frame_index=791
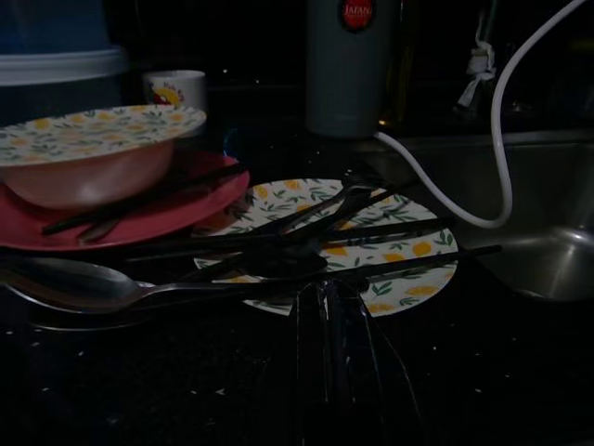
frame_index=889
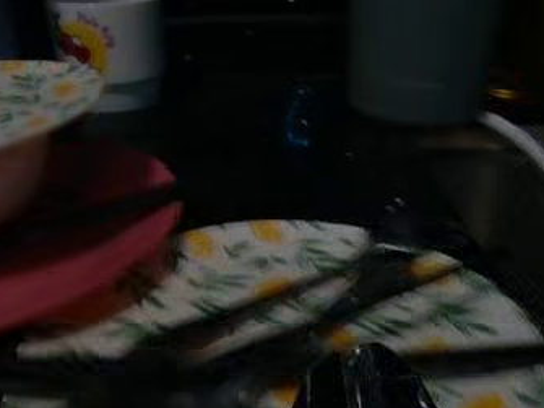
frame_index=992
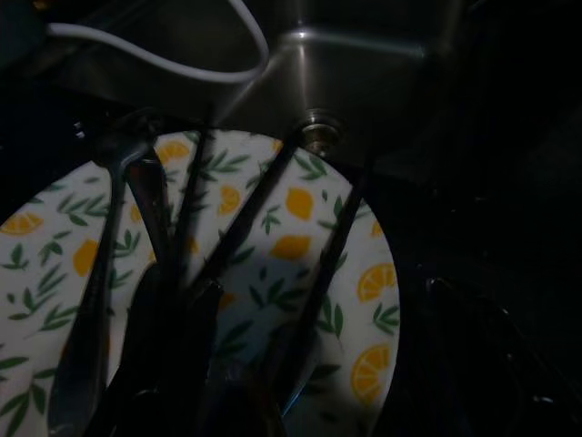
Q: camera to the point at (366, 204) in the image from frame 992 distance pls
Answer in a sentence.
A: The distance from the camera to the point at (366, 204) in the image from frame 992 is 16.6 centimetres.
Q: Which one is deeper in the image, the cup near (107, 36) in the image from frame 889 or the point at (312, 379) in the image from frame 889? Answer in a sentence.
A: Of the point at (312, 379) in the image from frame 889 and the cup near (107, 36) in the image from frame 889, the one sitting further away is the cup near (107, 36) in the image from frame 889.
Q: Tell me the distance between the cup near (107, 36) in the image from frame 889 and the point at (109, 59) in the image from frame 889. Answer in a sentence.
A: The Euclidean distance from the cup near (107, 36) in the image from frame 889 to the point at (109, 59) in the image from frame 889 measures 1.6 centimetres.
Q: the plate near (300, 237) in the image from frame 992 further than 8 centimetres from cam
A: yes
